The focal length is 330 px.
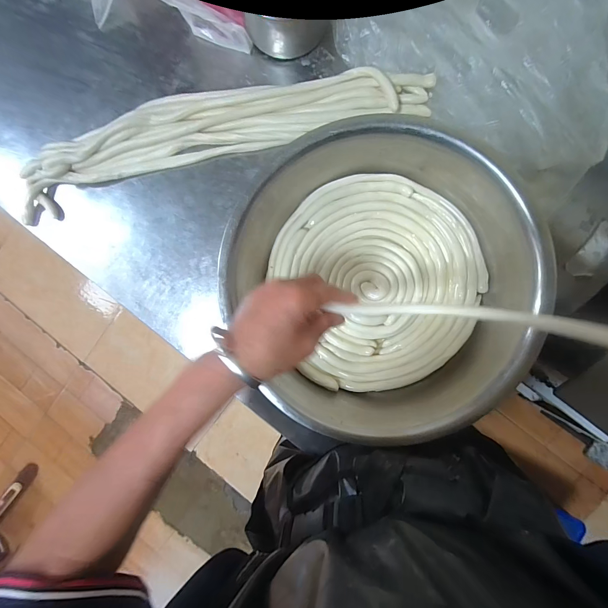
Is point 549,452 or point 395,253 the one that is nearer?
point 395,253

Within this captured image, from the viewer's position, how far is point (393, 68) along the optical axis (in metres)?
0.450

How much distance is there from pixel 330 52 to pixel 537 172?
1.096ft

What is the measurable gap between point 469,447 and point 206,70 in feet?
2.096

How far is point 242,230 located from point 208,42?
1.091 ft

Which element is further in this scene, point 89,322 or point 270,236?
point 89,322

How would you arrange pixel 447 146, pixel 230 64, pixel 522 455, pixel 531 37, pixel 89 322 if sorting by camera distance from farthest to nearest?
pixel 89 322, pixel 522 455, pixel 230 64, pixel 531 37, pixel 447 146

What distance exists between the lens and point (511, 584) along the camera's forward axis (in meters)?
0.192

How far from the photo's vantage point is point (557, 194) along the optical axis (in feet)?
1.492

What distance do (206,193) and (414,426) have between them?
0.430 m

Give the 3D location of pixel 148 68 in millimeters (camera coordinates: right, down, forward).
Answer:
(-249, -376, 520)

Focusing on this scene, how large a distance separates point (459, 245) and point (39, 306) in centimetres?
167.8

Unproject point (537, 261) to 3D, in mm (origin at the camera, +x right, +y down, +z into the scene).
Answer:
(245, -44, 342)

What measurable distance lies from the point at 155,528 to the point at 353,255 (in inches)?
60.77

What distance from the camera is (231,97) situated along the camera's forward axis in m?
0.481

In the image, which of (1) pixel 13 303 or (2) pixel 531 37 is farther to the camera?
(1) pixel 13 303

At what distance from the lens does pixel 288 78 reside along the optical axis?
48.6 cm

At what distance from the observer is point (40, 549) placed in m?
0.227

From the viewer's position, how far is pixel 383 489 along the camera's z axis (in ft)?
0.976

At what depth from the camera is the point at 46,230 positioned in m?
0.536

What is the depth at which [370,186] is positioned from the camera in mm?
424

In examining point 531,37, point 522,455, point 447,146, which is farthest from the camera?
point 522,455

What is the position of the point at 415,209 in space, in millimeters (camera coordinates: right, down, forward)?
(144, -122, 420)
